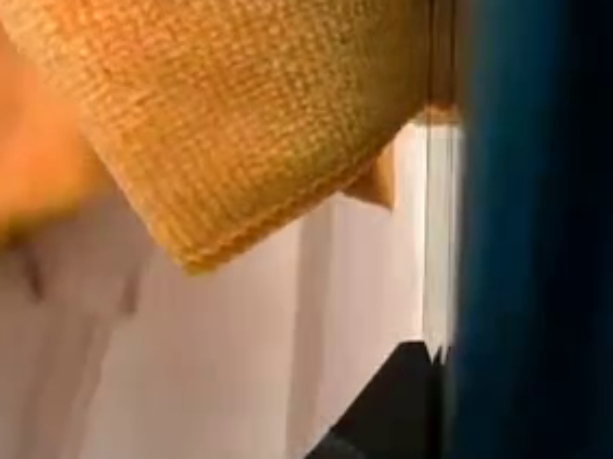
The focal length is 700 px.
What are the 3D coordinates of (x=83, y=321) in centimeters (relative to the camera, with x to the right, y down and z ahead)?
(-5.6, 2.4, 18.7)

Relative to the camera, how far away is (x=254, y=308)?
8.22 inches

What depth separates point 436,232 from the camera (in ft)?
0.837

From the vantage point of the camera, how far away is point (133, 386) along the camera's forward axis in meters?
0.183

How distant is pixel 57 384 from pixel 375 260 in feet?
0.349

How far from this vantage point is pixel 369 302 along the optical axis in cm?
22.6

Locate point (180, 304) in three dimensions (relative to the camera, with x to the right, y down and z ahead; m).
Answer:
(-0.034, 0.021, 0.201)

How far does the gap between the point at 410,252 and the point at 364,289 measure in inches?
1.06

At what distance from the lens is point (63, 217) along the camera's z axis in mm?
202

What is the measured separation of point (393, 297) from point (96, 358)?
0.311 feet

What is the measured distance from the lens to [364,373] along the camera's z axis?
211mm

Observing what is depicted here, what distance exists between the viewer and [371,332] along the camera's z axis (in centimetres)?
22.0

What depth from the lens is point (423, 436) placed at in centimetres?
7.2

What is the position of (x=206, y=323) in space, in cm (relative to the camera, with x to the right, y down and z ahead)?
(-2.7, 2.7, 20.0)

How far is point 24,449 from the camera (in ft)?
0.545
